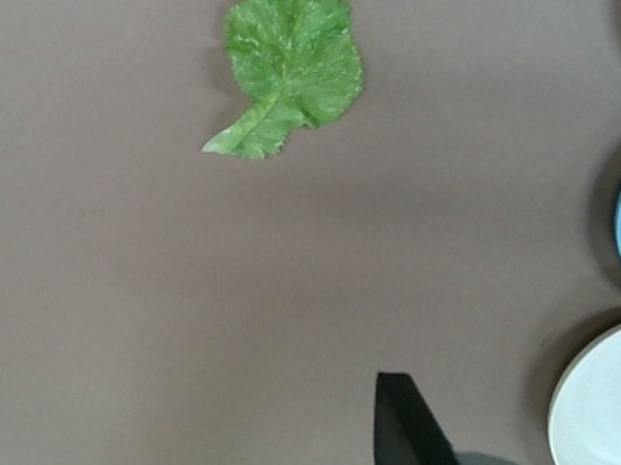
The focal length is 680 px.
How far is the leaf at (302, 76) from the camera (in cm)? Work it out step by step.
Real span ≈ 11.3 cm
Opposite edges: (232, 64), (361, 87)
Span in pixels = √((361 - 232)² + (87 - 64)²) = 131 px
Distance from the camera = focal length · real span / span in pixels = 680 · 11.3 / 131 = 58.7 cm
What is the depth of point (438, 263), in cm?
64.0
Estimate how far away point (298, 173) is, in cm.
61.5
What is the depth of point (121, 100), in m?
0.59
